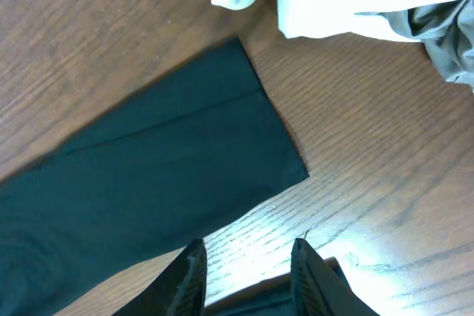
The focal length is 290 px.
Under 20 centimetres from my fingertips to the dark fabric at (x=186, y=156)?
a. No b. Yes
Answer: b.
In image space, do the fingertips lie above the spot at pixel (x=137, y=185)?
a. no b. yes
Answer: a.
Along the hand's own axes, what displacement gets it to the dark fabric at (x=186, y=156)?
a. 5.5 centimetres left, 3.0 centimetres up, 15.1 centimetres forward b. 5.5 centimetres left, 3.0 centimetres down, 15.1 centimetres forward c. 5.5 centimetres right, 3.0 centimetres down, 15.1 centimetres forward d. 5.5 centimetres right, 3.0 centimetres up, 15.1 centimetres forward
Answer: b.
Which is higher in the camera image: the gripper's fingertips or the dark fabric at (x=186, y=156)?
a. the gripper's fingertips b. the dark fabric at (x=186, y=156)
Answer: b.
